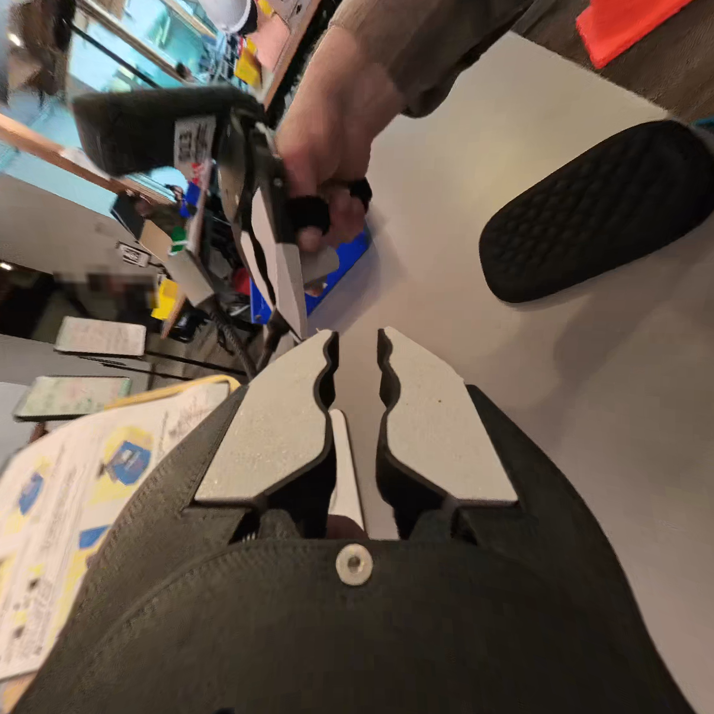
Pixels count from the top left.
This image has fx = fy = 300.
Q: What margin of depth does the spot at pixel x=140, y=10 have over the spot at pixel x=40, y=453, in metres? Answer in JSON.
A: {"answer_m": 4.24}
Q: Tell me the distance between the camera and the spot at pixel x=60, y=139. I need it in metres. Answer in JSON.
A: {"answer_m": 4.69}
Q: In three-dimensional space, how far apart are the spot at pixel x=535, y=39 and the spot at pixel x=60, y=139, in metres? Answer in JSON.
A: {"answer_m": 6.72}
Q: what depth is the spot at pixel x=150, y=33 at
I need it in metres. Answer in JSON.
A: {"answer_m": 4.66}
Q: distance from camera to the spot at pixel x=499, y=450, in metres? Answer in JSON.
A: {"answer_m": 0.07}
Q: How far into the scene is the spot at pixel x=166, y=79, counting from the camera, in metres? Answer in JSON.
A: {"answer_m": 4.42}
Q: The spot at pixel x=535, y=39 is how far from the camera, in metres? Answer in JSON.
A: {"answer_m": 1.30}
